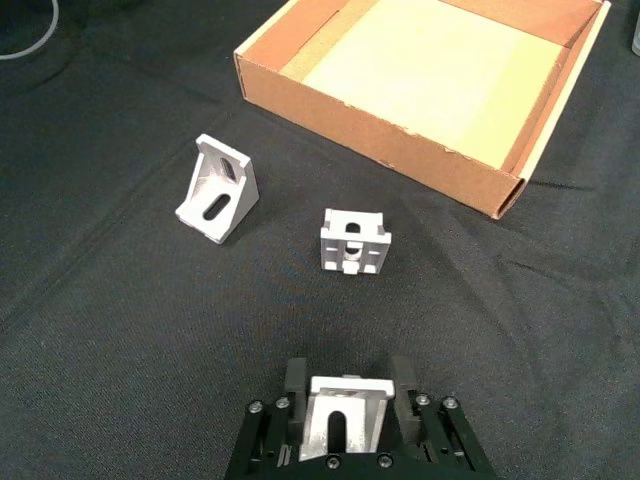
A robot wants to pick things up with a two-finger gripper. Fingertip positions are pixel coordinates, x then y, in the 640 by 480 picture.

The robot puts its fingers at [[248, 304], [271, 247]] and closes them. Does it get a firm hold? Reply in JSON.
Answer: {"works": false, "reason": "misses"}

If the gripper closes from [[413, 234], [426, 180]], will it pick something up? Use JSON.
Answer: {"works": false, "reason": "misses"}

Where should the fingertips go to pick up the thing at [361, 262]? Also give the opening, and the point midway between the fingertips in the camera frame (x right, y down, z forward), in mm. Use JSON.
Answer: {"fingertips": [[284, 266], [414, 255]], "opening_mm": 74, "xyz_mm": [18, 11, 223]}

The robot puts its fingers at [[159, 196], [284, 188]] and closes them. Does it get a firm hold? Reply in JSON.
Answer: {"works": true}

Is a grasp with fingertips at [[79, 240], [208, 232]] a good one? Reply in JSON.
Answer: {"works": false, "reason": "misses"}

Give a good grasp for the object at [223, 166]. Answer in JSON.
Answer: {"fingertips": [[181, 180], [254, 222]]}

